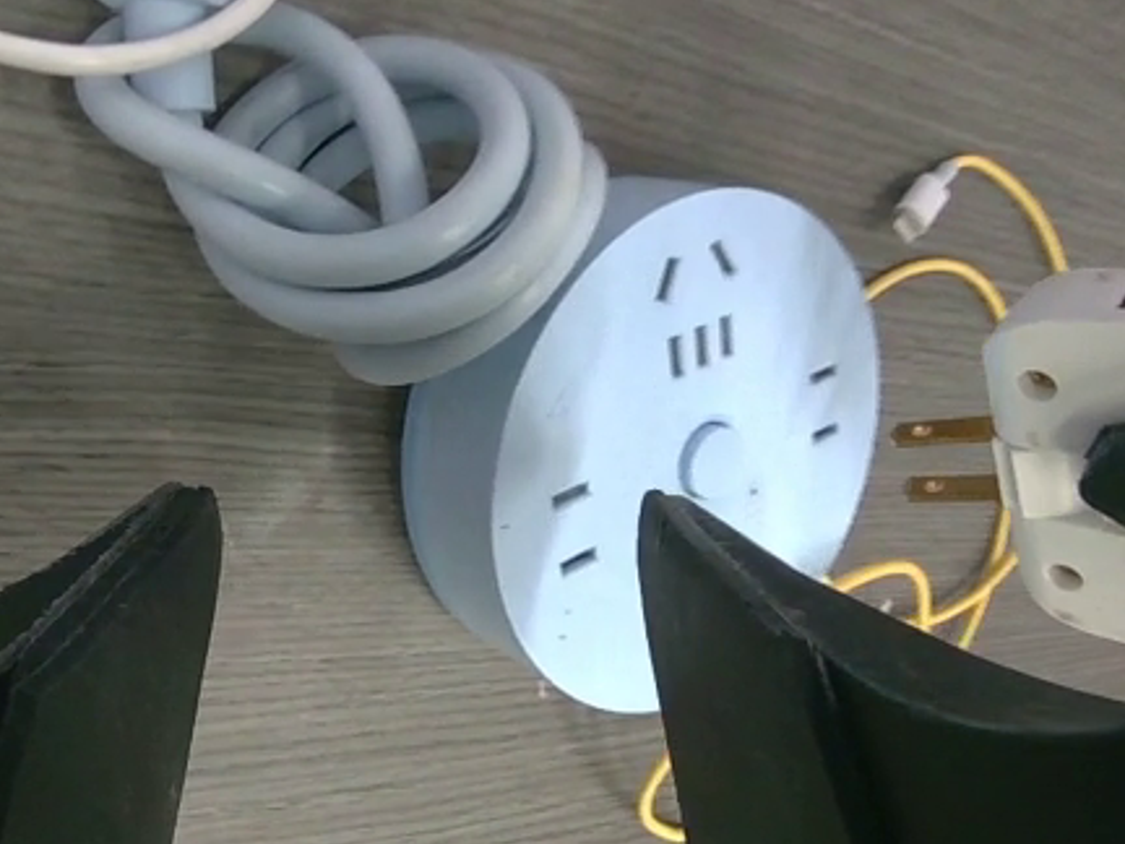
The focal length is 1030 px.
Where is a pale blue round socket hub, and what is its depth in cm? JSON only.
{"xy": [699, 365], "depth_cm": 18.2}
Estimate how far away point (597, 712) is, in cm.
22.7
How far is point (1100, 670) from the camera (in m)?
0.342
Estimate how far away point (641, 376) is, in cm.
17.5
